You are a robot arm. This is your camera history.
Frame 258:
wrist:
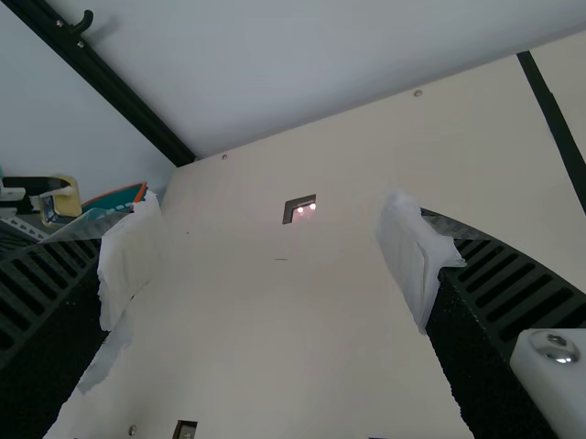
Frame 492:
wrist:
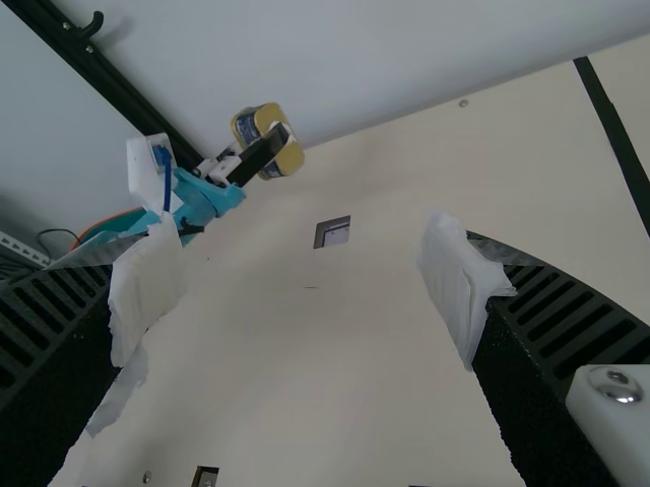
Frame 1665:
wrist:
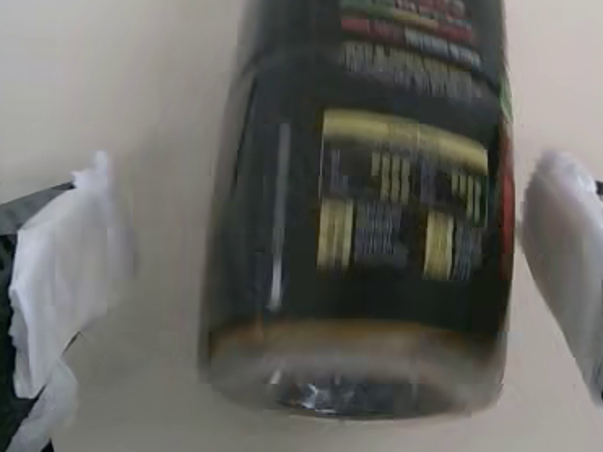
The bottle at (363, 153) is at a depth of 11 cm.
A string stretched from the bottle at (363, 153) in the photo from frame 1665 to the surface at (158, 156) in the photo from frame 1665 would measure 10 cm.
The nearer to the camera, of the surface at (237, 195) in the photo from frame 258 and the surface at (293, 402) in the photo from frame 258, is the surface at (293, 402) in the photo from frame 258.
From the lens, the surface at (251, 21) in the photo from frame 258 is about 65 cm away.
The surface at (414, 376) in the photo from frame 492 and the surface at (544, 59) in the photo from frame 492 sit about 54 cm from each other.
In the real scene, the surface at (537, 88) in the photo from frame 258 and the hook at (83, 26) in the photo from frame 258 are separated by 79 cm, point to point.
